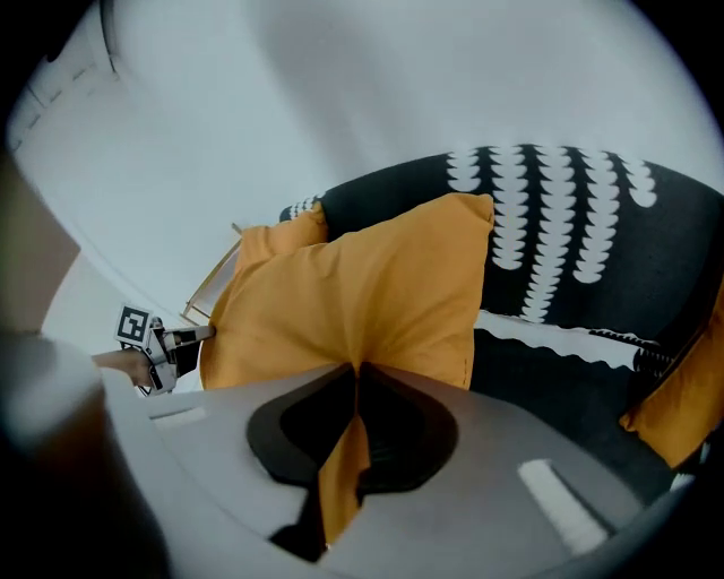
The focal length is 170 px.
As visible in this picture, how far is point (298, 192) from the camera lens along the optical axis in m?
0.55

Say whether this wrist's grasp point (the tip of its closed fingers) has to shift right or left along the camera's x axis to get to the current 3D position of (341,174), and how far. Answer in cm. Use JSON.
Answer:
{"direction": "left", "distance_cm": 5.3}

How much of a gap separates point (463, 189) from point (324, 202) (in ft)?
1.21

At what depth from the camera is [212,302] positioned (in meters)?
1.07

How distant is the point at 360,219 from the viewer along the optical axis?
39.9 centimetres

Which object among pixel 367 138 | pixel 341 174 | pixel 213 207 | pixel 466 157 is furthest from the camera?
pixel 213 207

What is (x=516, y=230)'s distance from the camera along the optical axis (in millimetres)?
198

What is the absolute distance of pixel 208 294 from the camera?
104.6 centimetres

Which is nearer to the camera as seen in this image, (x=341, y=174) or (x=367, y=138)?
(x=367, y=138)

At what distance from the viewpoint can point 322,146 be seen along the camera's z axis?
0.35 m

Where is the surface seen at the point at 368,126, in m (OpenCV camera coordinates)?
(0.008, -0.311, 0.261)

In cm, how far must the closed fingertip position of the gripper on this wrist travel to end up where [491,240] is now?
27.8

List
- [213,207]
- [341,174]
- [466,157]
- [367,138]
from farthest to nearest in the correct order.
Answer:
[213,207]
[341,174]
[367,138]
[466,157]

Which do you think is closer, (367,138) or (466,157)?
(466,157)

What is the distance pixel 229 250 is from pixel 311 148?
3.775ft

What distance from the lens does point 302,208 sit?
1.772 feet

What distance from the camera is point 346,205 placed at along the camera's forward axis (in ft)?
1.33

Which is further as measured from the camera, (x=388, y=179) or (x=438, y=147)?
(x=388, y=179)

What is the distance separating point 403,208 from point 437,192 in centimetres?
7.4

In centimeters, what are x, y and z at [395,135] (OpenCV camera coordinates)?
(5.8, -28.1, 25.5)

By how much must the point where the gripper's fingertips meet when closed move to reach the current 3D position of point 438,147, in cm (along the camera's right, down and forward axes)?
(13.6, -29.4, 13.0)

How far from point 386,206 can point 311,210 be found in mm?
253

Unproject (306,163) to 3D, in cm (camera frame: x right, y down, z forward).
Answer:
(-16.7, -35.4, 41.9)

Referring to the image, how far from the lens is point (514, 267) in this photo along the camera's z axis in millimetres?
229

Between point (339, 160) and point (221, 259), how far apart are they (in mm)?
1240

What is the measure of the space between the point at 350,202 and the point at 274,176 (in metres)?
0.40
